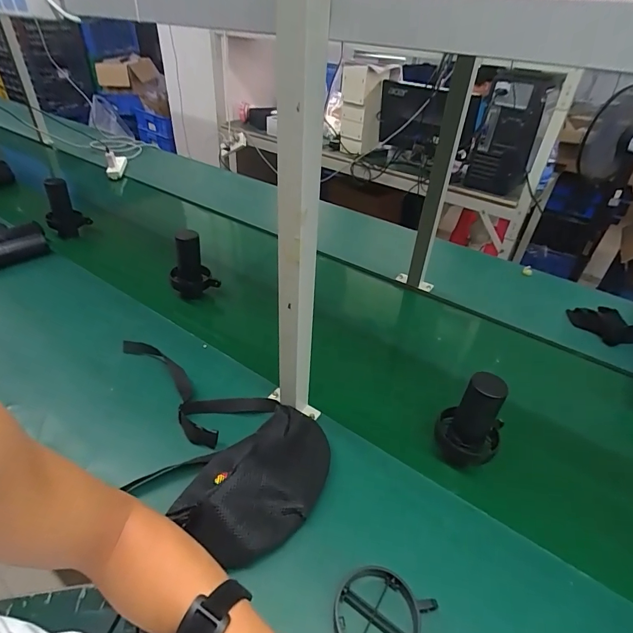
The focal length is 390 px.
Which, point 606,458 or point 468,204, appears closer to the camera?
point 606,458

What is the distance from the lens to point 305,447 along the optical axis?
0.59 metres

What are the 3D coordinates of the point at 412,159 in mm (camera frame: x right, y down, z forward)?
(481, -791, 1951)

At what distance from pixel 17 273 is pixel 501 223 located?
1.88 m

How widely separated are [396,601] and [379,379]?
1.387ft

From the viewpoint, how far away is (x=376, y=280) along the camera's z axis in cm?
114.3

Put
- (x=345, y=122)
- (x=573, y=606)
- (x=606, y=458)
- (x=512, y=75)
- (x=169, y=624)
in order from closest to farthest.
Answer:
1. (x=169, y=624)
2. (x=573, y=606)
3. (x=606, y=458)
4. (x=512, y=75)
5. (x=345, y=122)

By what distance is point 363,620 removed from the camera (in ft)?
1.54

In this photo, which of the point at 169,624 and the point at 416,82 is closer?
the point at 169,624

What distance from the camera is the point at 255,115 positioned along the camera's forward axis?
2388mm

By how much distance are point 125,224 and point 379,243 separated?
90.9 centimetres

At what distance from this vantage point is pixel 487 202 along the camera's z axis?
1713 mm

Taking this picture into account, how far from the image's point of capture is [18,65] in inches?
66.20

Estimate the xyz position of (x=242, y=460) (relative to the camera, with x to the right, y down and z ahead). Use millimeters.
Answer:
(-103, 200, 540)

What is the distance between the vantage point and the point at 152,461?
657 millimetres

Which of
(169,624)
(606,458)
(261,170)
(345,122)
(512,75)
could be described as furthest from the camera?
(261,170)

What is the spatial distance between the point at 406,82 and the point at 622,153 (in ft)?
3.44

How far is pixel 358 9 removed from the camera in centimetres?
38.9

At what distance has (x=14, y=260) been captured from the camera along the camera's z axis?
1050 millimetres

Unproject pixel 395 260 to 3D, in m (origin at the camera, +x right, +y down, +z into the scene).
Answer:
(0.300, -0.214, 1.481)

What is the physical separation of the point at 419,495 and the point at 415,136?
1726 mm

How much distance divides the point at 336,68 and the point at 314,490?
2.14 metres

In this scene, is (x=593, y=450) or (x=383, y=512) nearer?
(x=383, y=512)
